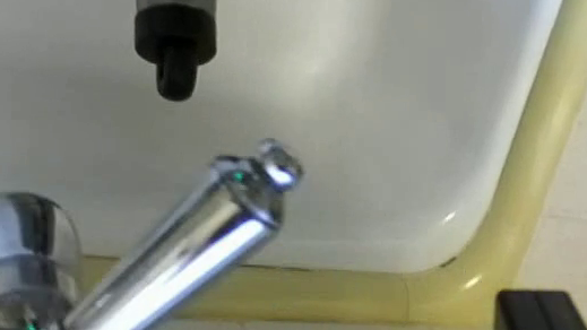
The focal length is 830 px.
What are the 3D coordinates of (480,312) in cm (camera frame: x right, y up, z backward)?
(10.4, -8.2, -45.0)

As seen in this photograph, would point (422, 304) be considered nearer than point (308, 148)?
Yes

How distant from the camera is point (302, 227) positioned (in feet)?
1.443

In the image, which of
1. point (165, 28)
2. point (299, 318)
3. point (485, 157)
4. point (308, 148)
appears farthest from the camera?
point (308, 148)

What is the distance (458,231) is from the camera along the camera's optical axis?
1.483ft

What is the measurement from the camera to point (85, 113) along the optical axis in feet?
1.640

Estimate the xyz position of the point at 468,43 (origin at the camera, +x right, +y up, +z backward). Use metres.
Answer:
(0.097, 0.067, -0.462)

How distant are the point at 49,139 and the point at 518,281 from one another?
27.9 cm

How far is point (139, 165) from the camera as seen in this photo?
19.02 inches

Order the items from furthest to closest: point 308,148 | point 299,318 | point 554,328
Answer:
point 308,148, point 299,318, point 554,328

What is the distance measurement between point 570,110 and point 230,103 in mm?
212

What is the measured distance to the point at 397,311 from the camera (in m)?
0.436

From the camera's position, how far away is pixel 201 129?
0.517 m

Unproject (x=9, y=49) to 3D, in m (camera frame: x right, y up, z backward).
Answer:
(-0.156, 0.063, -0.490)

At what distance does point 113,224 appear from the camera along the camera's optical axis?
414 mm

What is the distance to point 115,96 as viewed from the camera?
1.663ft

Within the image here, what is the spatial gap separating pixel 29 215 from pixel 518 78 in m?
0.286

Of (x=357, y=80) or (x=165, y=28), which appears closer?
(x=165, y=28)

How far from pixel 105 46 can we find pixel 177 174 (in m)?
0.086

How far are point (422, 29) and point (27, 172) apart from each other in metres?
0.240

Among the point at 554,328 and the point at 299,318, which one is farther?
the point at 299,318

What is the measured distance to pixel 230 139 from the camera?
522 millimetres

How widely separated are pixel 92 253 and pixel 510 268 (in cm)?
22.0
